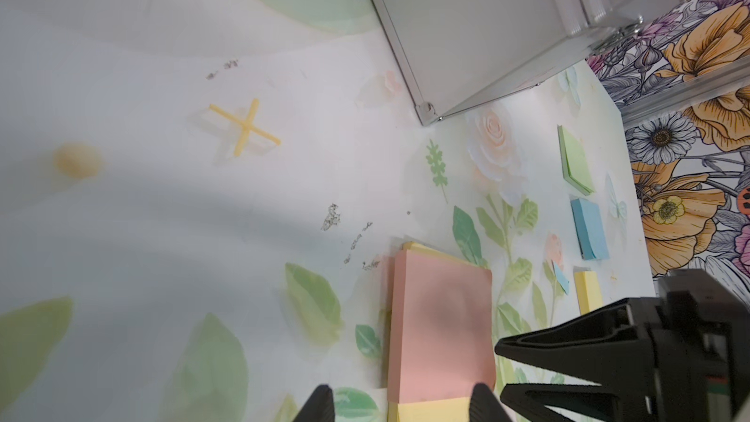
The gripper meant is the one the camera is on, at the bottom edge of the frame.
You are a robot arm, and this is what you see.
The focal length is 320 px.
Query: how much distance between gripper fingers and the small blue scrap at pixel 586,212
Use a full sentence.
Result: The straight-line distance between the gripper tips and the small blue scrap at pixel 586,212 is 0.421 m.
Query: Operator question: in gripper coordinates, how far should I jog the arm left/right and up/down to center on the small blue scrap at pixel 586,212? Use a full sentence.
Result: In the gripper's own frame, pointing the fingers straight at the small blue scrap at pixel 586,212 calls for a shift of 0.246 m right and 0.094 m down.
